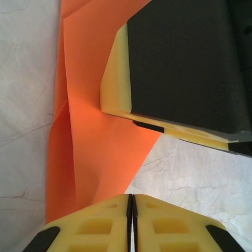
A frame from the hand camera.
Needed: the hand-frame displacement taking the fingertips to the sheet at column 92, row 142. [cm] Left by 2.1cm; up by 1.6cm; forward by 2.8cm
